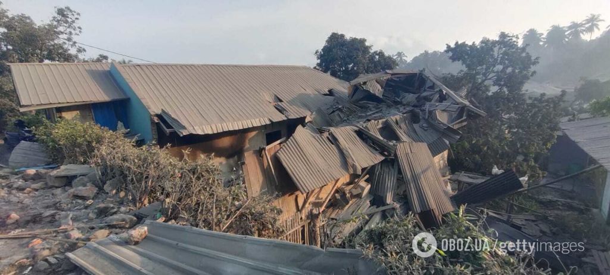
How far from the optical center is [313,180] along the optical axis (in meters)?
5.69

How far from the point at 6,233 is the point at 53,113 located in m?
5.94

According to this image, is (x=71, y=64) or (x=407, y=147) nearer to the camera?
(x=407, y=147)

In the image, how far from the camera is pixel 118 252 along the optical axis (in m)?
2.96

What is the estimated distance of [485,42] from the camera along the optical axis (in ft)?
44.9

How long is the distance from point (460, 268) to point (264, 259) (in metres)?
1.65

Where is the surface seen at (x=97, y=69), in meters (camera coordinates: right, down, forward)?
(-7.51, -2.46, 9.96)

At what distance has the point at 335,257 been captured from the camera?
8.09 ft

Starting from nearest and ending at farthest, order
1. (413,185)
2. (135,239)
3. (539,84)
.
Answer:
(135,239) → (413,185) → (539,84)

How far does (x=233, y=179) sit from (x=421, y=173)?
16.7 ft

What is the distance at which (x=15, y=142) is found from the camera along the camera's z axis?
34.2 ft

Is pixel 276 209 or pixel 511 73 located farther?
pixel 511 73

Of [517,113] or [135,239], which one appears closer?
[135,239]

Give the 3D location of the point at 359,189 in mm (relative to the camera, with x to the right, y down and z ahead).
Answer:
(1312, 1261, 6609)

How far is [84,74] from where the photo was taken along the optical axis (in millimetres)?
9500

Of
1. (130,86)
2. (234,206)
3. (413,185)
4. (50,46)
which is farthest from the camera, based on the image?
(50,46)

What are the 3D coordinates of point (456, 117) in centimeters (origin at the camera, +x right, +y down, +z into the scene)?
(624, -83, 1130)

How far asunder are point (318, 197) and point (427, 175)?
3.26m

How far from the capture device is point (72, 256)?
296 cm

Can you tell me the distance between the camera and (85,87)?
8.91 m

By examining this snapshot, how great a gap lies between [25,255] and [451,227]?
15.8 ft

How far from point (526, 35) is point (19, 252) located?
75299 mm

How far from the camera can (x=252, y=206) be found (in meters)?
4.00
